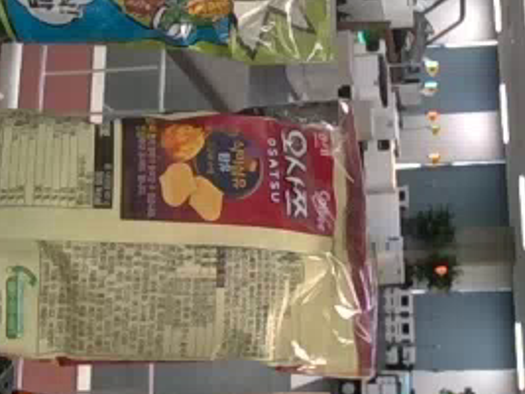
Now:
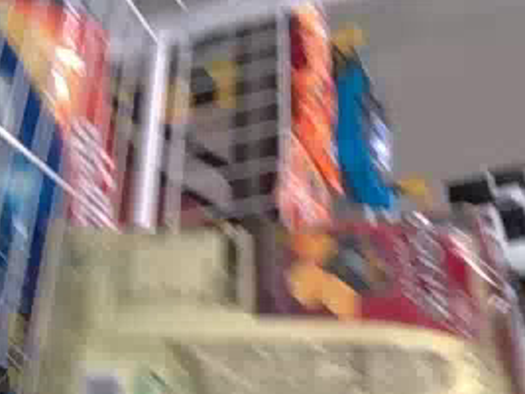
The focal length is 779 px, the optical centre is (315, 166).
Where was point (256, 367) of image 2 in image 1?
[123, 265]
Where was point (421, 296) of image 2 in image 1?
[284, 196]
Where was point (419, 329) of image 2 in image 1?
[279, 231]
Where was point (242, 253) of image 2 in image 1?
[114, 149]
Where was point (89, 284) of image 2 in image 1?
out of view
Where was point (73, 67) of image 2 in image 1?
out of view
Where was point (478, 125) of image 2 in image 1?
out of view
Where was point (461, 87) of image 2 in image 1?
out of view
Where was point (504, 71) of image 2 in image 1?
out of view
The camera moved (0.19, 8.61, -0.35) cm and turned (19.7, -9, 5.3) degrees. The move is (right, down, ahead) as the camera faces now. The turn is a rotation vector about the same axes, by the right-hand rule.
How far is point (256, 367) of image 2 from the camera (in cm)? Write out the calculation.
In image 1: (123, 265)
Lens distortion: small
With the camera's turn undone = (123, 265) rotated by (-19.7, 9, -5.3) degrees = (260, 569)
Parallax in y = 569 − 367 = 202 px
Pixels from centre = 569 − 166 = 403 px
Depth = (focal length × move down − pixels from centre × move ahead) / parallax = (779 × 8.61 − 403 × (-0.35)) / 202 = (6707.19 − (-141.05)) / 202 = 6848.24 / 202 = 33.9 cm
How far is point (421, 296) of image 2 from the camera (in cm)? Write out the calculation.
In image 1: (284, 196)
Lens distortion: small
With the camera's turn undone = (284, 196) rotated by (-19.7, 9, -5.3) degrees = (427, 478)
Parallax in y = 478 − 296 = 182 px
Pixels from centre = 478 − 166 = 312 px
Depth = (focal length × move down − pixels from centre × move ahead) / parallax = (779 × 8.61 − 312 × (-0.35)) / 182 = (6707.19 − (-109.2)) / 182 = 6816.39 / 182 = 37.5 cm
